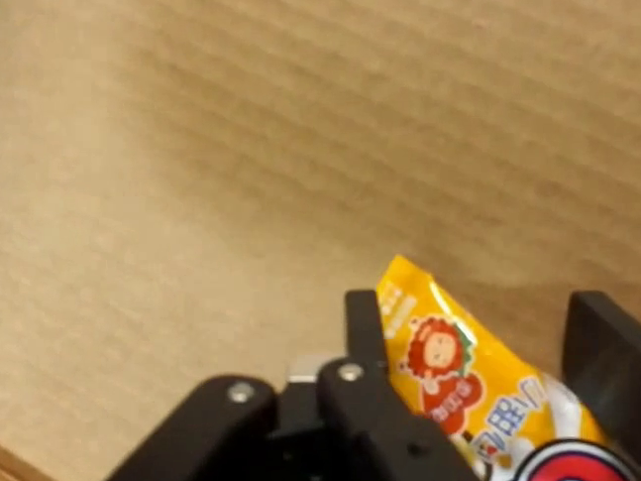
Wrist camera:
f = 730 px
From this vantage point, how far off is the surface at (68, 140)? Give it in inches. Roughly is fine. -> 8
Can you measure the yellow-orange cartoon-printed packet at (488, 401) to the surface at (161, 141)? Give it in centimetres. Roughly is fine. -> 11
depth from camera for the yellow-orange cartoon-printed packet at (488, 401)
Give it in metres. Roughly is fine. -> 0.15
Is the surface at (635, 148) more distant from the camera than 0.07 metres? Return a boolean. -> true
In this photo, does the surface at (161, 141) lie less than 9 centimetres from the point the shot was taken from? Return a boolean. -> false
